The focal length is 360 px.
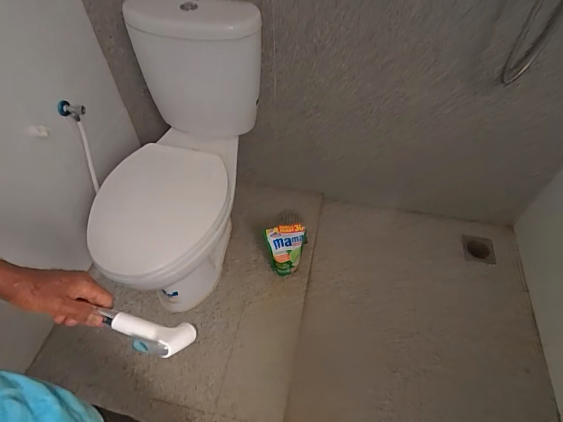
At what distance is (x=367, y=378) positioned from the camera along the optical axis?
111.9 centimetres

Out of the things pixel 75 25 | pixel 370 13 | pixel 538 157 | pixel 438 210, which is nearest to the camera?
pixel 370 13

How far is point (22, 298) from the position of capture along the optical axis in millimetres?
447

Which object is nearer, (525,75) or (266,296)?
(525,75)

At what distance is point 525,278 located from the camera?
1301 mm

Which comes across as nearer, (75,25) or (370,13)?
(370,13)

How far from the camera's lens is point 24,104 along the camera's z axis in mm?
1009

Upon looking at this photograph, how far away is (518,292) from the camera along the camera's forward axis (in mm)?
1275

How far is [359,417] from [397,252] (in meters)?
0.629

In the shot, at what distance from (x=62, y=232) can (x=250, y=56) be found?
0.722 m

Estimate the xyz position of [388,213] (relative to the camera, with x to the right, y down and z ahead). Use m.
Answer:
(0.466, 0.012, 1.544)

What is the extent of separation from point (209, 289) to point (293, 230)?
387 mm

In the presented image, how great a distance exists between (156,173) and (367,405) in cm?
94.6

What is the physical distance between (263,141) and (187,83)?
42.0 cm

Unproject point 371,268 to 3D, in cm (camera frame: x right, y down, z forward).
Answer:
(34.5, 22.0, 137.3)

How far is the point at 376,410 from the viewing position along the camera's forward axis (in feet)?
3.486

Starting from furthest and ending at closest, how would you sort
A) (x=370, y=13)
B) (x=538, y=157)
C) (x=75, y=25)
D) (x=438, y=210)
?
1. (x=438, y=210)
2. (x=538, y=157)
3. (x=75, y=25)
4. (x=370, y=13)

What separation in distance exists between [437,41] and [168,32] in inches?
29.01

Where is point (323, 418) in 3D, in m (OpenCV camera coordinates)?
(0.122, 0.599, 1.037)

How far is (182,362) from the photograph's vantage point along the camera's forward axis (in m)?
1.141

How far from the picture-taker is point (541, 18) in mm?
860

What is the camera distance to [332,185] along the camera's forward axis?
155.8cm

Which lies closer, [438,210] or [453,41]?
[453,41]
